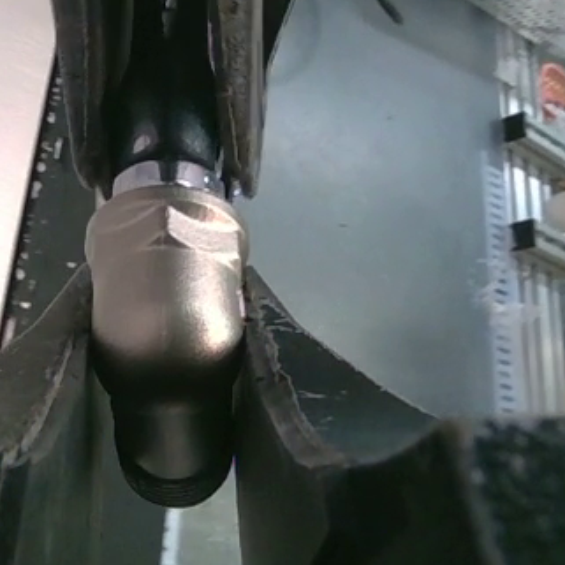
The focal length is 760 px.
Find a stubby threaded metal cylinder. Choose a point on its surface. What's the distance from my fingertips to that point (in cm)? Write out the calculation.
Where the fingertips would meet: at (172, 281), depth ≈ 14.9 cm
Stubby threaded metal cylinder: at (168, 240), depth ≈ 10.9 cm
Ahead = object depth - fingertip depth = 10.9 - 14.9 = -4.0 cm
Right of the fingertips ≈ 0.0 cm
Down from the fingertips ≈ -1.1 cm
Total distance = √(ahead² + right² + down²) = √((-4.0)² + 0.0² + (-1.1)²) = 4.1 cm
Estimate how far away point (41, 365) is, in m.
0.093
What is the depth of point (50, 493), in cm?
7.2
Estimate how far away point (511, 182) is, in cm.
78.9
